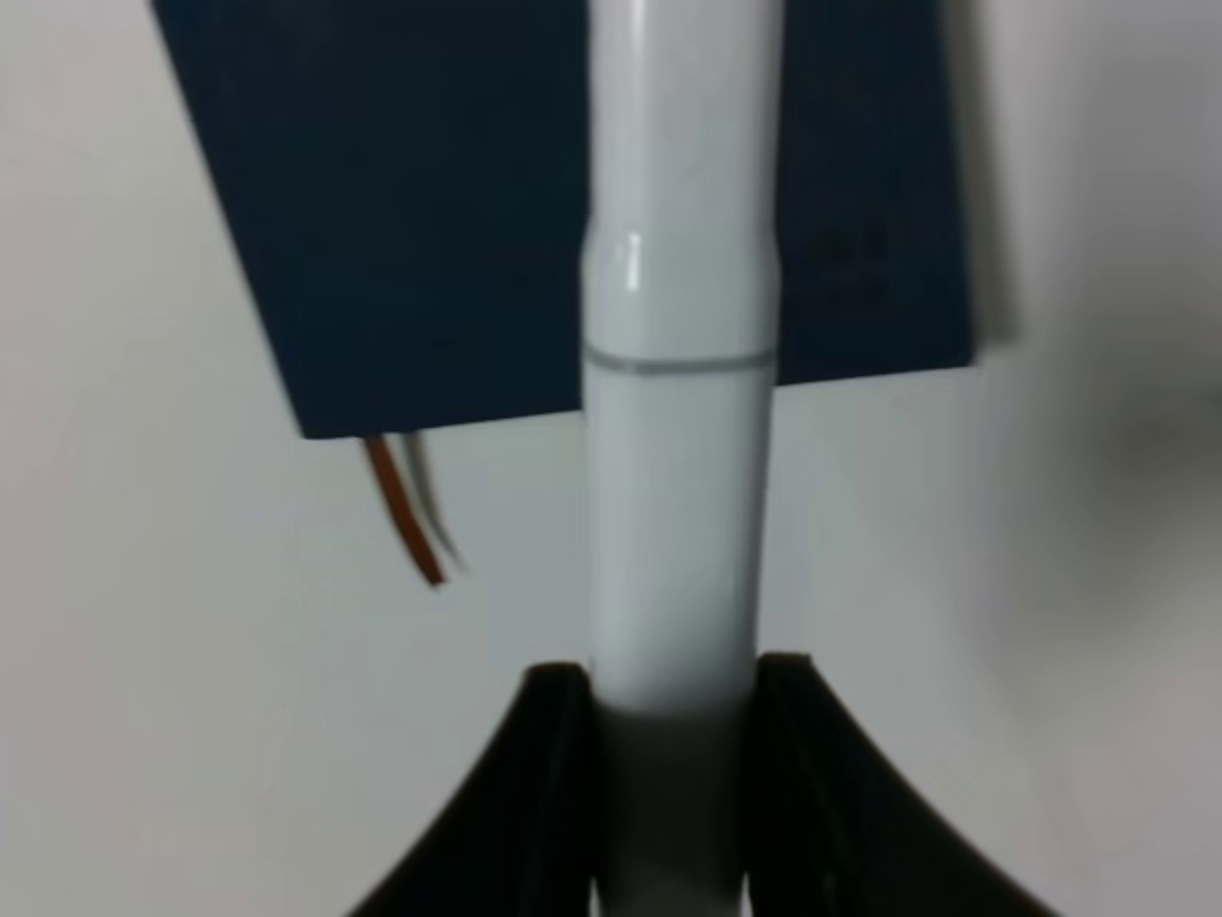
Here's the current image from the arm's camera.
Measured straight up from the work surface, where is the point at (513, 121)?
0.016 m
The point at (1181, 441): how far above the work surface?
0.000 m
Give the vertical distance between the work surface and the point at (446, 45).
0.015 m
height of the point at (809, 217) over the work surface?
0.017 m
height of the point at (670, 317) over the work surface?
0.165 m
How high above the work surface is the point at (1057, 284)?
0.000 m
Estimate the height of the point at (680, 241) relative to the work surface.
0.164 m
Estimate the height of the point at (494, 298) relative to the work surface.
0.017 m
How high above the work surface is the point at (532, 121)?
0.016 m
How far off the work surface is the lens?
0.254 m
